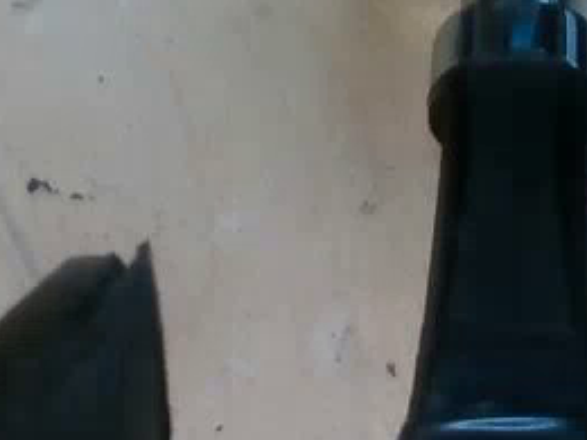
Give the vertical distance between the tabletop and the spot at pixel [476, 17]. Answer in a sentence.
The spot at pixel [476, 17] is 2.3cm above the tabletop.
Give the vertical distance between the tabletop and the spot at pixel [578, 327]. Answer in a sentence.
Relative to the tabletop, the height of the spot at pixel [578, 327] is 2.9cm.
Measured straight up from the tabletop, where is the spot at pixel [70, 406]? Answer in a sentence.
Relative to the tabletop, the height of the spot at pixel [70, 406] is 9.6cm.
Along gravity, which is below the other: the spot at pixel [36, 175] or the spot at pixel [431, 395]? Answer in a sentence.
The one that's lower is the spot at pixel [36, 175].
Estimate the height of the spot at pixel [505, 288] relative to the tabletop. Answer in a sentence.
Measured up from the tabletop, the spot at pixel [505, 288] is at 2.9cm.
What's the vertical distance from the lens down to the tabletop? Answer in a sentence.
The lens's height over the tabletop is 18.7cm.
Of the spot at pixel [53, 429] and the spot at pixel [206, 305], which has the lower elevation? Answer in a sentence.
The one that's lower is the spot at pixel [206, 305].
